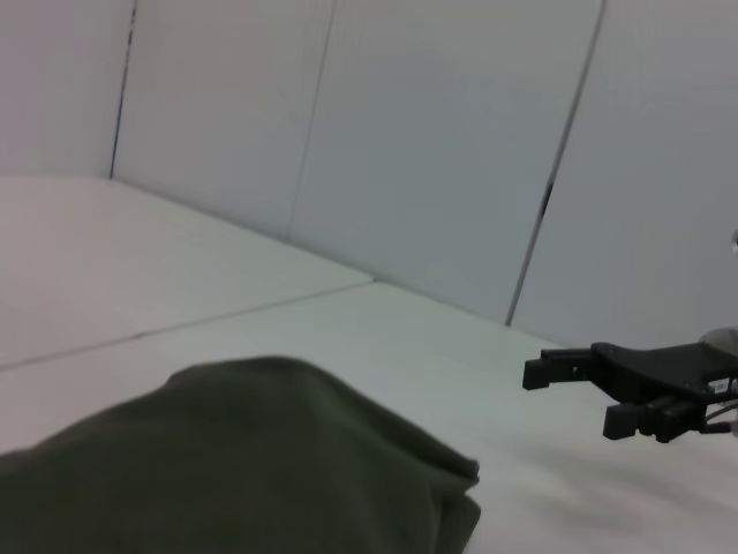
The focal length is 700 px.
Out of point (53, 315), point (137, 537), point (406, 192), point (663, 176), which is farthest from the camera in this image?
point (406, 192)

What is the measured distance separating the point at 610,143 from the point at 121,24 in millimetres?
809

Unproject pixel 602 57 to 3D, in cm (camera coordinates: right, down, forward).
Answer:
(29.4, -27.4, 86.3)

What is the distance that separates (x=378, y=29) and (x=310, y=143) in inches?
7.66

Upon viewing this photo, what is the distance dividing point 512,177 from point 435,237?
13.7cm

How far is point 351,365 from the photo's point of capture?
681 millimetres

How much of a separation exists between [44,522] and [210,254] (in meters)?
0.61

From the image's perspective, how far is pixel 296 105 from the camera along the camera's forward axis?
108.3 cm

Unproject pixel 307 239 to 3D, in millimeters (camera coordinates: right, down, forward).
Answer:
(-85, -67, 1106)

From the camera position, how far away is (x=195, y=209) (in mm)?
1192

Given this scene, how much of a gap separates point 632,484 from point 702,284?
0.37 meters

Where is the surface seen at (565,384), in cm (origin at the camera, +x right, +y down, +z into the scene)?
(22.4, 11.3, 77.1)

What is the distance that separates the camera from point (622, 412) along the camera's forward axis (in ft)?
1.52

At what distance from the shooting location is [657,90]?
0.84 m

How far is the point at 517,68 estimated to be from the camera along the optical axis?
2.998 ft

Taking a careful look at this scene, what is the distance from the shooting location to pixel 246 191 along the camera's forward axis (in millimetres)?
1148

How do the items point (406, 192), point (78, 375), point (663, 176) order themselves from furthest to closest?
point (406, 192) → point (663, 176) → point (78, 375)

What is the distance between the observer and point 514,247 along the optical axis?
3.102 feet

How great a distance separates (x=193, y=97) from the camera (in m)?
1.17

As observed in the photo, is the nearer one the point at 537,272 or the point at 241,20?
the point at 537,272

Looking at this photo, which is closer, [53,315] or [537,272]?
[53,315]

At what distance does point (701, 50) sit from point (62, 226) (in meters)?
0.80

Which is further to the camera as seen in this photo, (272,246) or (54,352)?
(272,246)
